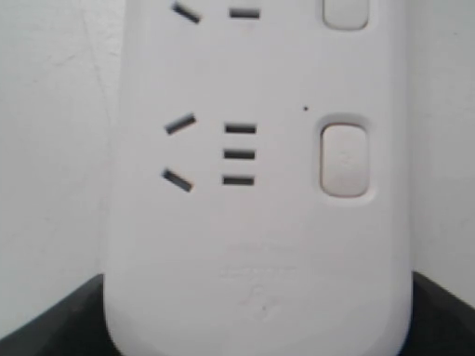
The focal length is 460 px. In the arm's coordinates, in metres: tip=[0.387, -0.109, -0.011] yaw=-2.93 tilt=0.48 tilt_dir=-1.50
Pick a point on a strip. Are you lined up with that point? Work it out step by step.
Strip: at (255, 232)
Where the gripper would land: (259, 324)
Offset right in the picture ≈ -0.003 m
Offset up in the picture ≈ 0.022 m
Picture right, in the arm's axes = (cos(yaw), sin(yaw)) = (cos(-2.93), sin(-2.93)) = (-0.978, -0.210)
Picture up, in the arm's axes = (-sin(yaw), cos(yaw)) = (0.210, -0.978)
Move = offset right × picture right + offset up × picture up = -0.003 × (-0.978, -0.210) + 0.022 × (0.210, -0.978) = (0.008, -0.021) m
Goal = tip + move = (0.387, -0.109) + (0.008, -0.021) = (0.395, -0.130) m
Distance to move = √(0.008² + (-0.021)²) = 0.022 m
Lined up (within 0.02 m)? 0.022 ≥ 0.02, so no
